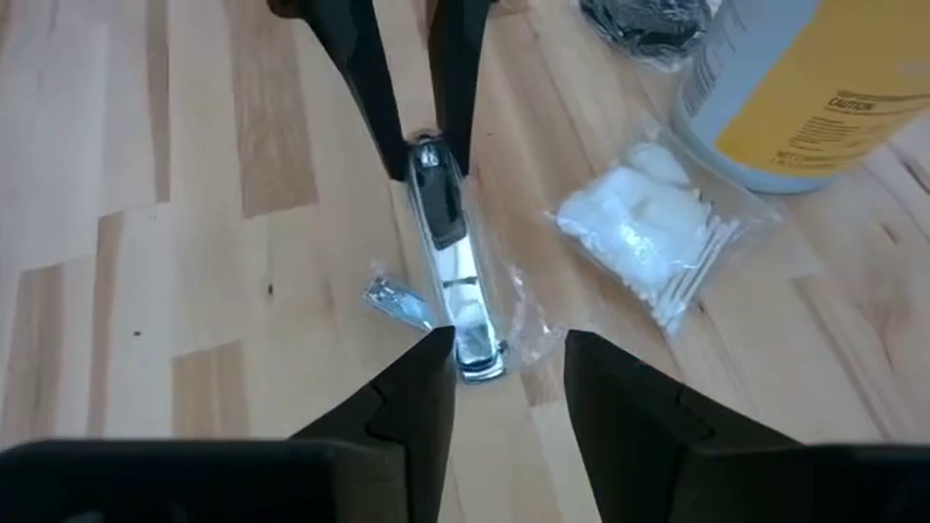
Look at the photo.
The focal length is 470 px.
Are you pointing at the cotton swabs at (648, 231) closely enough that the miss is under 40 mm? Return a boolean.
false

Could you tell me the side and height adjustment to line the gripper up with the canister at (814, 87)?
To center the canister at (814, 87) on the tool axis, the gripper moves 140 mm to the right and 56 mm up.

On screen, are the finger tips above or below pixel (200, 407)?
The finger tips appear above pixel (200, 407) in the 2D image.

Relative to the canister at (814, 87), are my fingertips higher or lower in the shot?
In the shot, the fingertips appear lower than the canister at (814, 87).

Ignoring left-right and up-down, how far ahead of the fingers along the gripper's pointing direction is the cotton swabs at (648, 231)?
The forward distance from the fingertips along the tool axis to the cotton swabs at (648, 231) is 135 mm.

